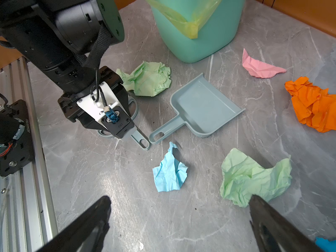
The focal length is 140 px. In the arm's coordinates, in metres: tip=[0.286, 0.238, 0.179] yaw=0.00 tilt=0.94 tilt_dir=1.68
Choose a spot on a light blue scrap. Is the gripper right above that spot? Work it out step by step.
Light blue scrap: pixel (169, 172)
Spot straight below the gripper: (192, 199)
Offset right in the image ≈ -0.038 m
Offset up in the image ≈ 0.040 m
Image right, in the arm's axes = (cos(yaw), sin(yaw)) = (cos(0.00), sin(0.00)) = (1.000, 0.000)
Image up, in the arm's axes = (-sin(yaw), cos(yaw)) = (0.000, 1.000)
Move = offset right × image right + offset up × image up = -0.038 × (1.000, 0.000) + 0.040 × (0.000, 1.000) = (-0.038, 0.040) m
Goal = tip + move = (0.286, 0.238) + (-0.038, 0.040) = (0.248, 0.278) m
Length of the move = √((-0.038)² + 0.040²) = 0.055 m
Lined up (within 0.02 m)? 0.055 ≥ 0.02, so no
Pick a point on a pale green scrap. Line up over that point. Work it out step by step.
Pale green scrap: pixel (255, 176)
Spot straight below the gripper: (192, 199)
Offset right in the image ≈ 0.097 m
Offset up in the image ≈ 0.027 m
Image right, in the arm's axes = (cos(yaw), sin(yaw)) = (cos(0.00), sin(0.00)) = (1.000, 0.000)
Image up, in the arm's axes = (-sin(yaw), cos(yaw)) = (0.000, 1.000)
Move = offset right × image right + offset up × image up = 0.097 × (1.000, 0.000) + 0.027 × (0.000, 1.000) = (0.097, 0.027) m
Goal = tip + move = (0.286, 0.238) + (0.097, 0.027) = (0.383, 0.265) m
Length of the move = √(0.097² + 0.027²) = 0.101 m
Lined up before moving (within 0.02 m)? 0.101 ≥ 0.02, so no
